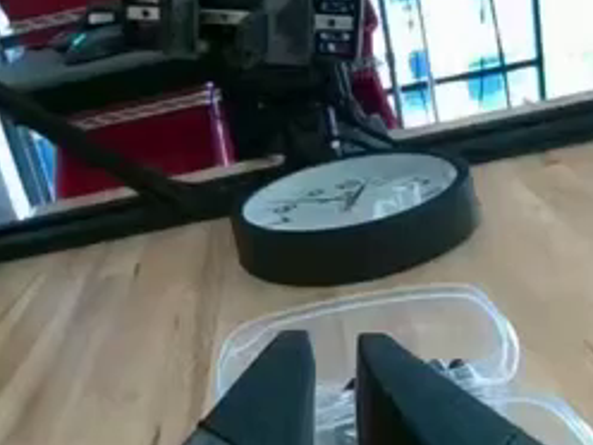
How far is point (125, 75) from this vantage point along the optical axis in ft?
3.497

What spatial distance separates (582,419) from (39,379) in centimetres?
33.5

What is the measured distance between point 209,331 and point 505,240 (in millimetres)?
222

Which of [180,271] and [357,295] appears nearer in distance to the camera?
[357,295]

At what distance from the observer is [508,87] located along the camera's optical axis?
11.351 ft

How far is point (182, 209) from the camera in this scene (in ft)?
2.507

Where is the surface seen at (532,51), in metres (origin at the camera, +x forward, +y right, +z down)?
(3.442, 1.021, -0.742)

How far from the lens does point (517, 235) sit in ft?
1.879

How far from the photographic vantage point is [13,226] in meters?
0.795

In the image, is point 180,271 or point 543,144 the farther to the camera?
point 543,144

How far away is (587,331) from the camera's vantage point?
43.5cm

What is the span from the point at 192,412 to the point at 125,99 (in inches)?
28.57

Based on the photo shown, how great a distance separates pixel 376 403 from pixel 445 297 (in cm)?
43.0

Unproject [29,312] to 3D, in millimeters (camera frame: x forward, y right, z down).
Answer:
(620, -214, 72)

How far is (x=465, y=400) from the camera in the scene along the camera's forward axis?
8.5 cm

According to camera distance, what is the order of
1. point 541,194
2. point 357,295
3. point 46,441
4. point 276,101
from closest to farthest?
1. point 46,441
2. point 357,295
3. point 541,194
4. point 276,101

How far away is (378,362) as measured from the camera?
9.5 cm

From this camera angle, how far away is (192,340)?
0.518 meters

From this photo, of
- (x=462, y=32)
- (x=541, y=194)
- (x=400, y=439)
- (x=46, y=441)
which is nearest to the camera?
(x=400, y=439)

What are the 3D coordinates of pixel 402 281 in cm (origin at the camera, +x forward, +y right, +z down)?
(54.3, 7.3, 4.1)

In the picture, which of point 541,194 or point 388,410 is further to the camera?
point 541,194

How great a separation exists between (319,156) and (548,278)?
11.91 inches

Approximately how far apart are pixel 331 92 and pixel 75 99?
487 millimetres
